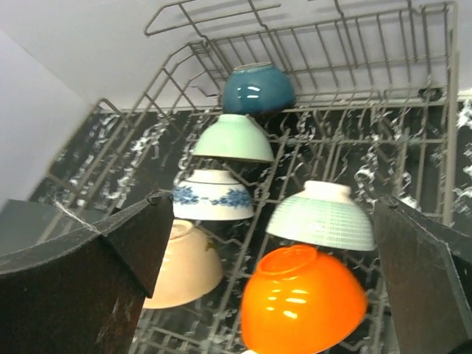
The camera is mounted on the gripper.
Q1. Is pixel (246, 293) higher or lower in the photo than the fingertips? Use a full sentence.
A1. In the photo, pixel (246, 293) appears lower than the fingertips.

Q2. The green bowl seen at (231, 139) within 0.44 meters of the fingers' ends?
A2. Yes.

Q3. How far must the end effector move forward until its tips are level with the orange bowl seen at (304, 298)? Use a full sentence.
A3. Along where the gripper points, the separation between its tips and the orange bowl seen at (304, 298) is 1.5 centimeters.

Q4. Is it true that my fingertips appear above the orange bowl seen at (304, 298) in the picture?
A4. Yes.

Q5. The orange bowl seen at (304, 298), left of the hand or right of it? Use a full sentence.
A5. For alignment with the orange bowl seen at (304, 298), the direction of travel is right.

